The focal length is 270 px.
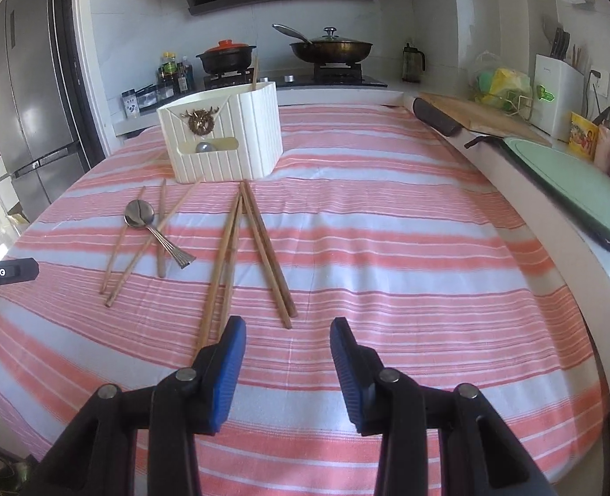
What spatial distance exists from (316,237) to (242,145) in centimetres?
16.8

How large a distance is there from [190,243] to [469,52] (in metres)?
1.013

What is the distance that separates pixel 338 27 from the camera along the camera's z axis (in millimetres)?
963

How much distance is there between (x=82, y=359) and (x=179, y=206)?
0.221 metres

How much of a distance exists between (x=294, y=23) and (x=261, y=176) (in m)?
1.139

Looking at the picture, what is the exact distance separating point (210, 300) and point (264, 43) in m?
1.329

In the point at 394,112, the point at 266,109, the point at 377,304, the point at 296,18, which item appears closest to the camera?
the point at 377,304

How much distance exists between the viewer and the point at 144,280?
0.225 metres

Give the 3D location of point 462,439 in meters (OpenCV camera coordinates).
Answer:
(0.044, 0.052, 0.051)

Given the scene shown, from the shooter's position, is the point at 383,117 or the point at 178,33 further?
the point at 178,33

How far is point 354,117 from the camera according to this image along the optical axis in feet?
2.002

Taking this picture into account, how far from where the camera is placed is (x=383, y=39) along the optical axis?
0.978 metres

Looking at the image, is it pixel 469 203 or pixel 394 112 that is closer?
pixel 469 203

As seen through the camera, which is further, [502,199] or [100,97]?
[100,97]

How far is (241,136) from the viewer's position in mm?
320

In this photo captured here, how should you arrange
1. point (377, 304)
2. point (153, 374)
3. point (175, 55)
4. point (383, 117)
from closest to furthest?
point (153, 374) → point (377, 304) → point (383, 117) → point (175, 55)

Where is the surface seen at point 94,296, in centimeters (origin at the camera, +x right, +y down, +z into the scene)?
(-21.0, 4.9, 20.7)

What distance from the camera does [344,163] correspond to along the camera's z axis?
15.23 inches

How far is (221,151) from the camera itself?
1.104ft

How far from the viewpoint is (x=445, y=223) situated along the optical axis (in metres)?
0.269

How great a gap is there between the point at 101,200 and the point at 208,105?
0.869 feet

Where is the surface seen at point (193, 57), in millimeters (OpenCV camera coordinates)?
(-551, -985, 1048)

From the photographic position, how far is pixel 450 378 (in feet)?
0.474
